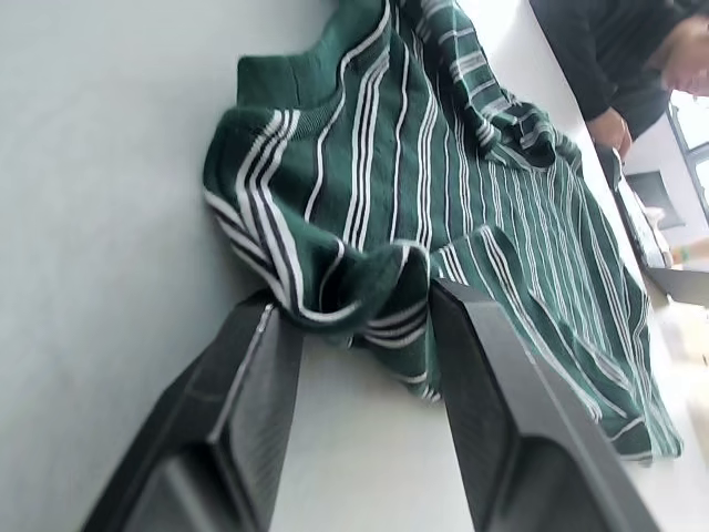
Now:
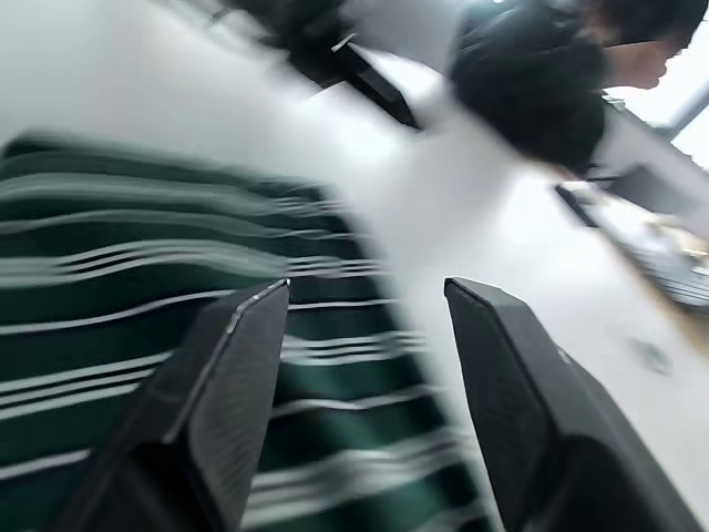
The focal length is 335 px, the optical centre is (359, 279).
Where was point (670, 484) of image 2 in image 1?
on the gripper
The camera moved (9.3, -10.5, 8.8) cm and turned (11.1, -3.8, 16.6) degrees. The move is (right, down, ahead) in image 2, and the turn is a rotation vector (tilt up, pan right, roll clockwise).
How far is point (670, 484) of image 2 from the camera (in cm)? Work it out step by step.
Match in image 1: it moves with the camera, so can't triangulate
Depth ≈ 4.7 cm
